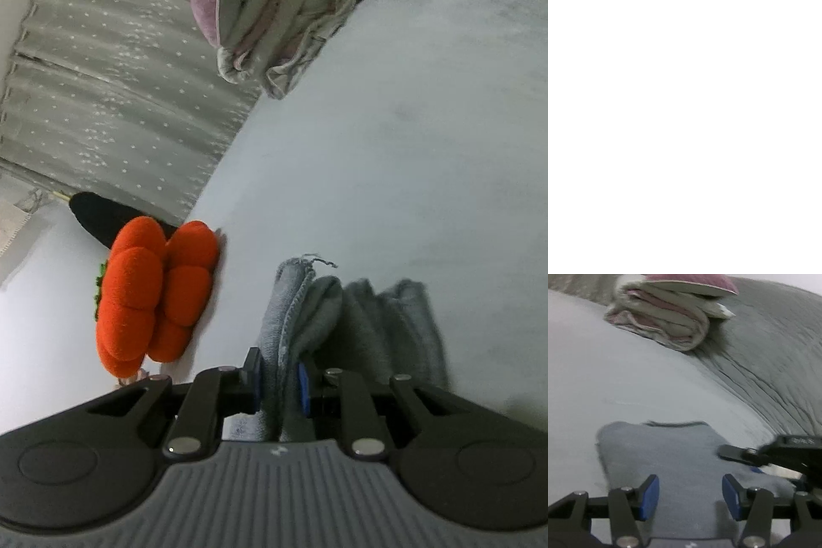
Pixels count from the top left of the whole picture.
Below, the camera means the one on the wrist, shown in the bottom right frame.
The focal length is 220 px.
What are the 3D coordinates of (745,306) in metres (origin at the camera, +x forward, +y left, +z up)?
(1.054, -0.324, 0.575)

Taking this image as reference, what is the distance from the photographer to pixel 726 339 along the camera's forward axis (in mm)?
1034

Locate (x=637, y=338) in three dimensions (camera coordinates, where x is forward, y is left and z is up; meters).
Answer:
(0.819, 0.188, 0.288)

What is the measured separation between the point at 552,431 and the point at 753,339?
36.08 inches

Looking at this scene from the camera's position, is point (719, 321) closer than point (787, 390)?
No

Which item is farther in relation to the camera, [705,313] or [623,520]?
[705,313]

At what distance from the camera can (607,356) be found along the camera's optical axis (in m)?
0.499

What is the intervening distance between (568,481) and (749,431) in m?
0.478

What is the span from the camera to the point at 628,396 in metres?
0.389

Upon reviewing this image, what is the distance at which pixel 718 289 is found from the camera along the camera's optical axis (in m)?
0.823

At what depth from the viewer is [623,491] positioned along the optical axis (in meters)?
0.098

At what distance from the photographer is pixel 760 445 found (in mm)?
523

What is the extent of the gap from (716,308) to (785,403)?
62.7 centimetres

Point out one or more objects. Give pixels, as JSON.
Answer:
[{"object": "folded grey cloth", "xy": [670, 455]}]

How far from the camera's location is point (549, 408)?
242 mm

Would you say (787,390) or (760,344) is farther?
(760,344)

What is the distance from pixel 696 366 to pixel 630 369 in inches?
17.23

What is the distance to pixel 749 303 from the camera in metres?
1.044
